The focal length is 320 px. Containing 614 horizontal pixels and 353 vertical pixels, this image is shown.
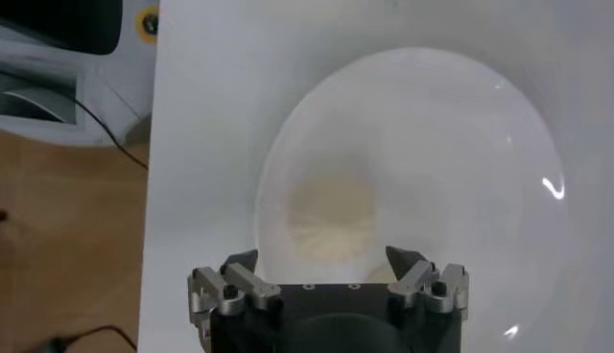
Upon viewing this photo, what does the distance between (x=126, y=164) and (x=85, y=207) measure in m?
0.185

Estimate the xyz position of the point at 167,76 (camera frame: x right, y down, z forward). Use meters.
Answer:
(-0.127, -0.095, 0.282)

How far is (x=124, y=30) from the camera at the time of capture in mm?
729

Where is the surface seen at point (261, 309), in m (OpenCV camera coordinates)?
(-0.023, 0.060, 0.149)

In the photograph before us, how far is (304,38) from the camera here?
29.8cm

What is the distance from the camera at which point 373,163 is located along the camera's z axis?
1.005 ft

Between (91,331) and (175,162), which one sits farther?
(91,331)

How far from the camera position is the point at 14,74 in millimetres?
719

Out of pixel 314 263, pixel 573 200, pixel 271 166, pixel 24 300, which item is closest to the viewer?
pixel 271 166

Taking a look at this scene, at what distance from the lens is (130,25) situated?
0.731 m

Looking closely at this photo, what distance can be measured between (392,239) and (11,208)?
46.79 inches

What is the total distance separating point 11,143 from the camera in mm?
953

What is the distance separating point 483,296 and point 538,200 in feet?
0.378

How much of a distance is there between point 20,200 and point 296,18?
1121 mm

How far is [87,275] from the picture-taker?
1000mm

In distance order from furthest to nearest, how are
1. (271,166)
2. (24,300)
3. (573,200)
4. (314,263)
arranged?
(24,300), (573,200), (314,263), (271,166)

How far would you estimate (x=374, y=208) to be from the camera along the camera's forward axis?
309mm

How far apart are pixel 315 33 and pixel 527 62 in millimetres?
226

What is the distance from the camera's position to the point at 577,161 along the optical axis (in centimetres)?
34.1

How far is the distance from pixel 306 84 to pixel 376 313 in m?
0.221

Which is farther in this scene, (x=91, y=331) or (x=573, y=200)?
(x=91, y=331)

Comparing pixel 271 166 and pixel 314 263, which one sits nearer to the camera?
pixel 271 166

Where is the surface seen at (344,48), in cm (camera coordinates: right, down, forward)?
(3.4, -12.9, 30.3)
